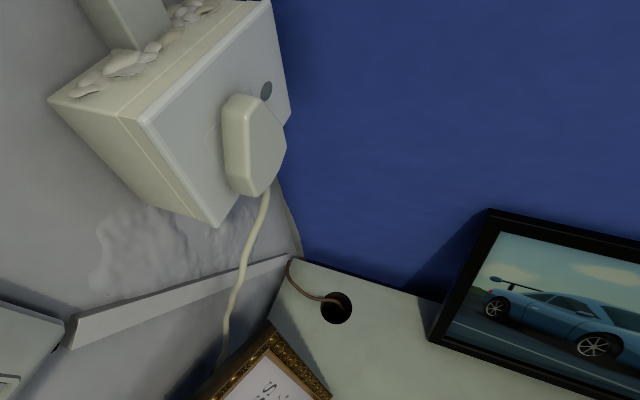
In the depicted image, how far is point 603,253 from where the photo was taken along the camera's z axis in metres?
0.28

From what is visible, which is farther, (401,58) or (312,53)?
(312,53)

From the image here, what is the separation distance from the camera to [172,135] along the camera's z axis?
0.14 metres

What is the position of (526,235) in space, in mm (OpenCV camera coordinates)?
(209, 36, 297)

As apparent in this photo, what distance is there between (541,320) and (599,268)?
0.10 m

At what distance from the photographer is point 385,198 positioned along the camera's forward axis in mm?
359

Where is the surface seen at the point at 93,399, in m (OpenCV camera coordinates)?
(-0.162, 0.142, 0.209)

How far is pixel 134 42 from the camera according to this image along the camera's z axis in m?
0.15

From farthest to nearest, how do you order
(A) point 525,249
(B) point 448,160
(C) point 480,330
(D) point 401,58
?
1. (C) point 480,330
2. (A) point 525,249
3. (B) point 448,160
4. (D) point 401,58

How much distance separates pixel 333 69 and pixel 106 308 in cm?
24.3

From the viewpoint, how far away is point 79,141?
0.16 m

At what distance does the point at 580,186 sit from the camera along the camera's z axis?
253 mm

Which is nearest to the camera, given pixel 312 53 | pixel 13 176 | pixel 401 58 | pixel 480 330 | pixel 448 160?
pixel 13 176

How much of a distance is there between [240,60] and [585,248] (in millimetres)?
348

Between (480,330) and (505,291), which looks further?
(480,330)

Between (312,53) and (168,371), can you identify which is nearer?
(312,53)

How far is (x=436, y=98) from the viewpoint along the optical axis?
235 millimetres

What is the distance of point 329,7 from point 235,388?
0.31 m

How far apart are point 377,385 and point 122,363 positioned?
0.33m

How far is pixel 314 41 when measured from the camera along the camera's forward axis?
0.762ft

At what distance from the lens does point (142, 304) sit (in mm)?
221

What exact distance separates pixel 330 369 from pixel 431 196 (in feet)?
0.97

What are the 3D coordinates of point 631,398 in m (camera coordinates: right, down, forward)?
(0.397, 0.253, 0.374)
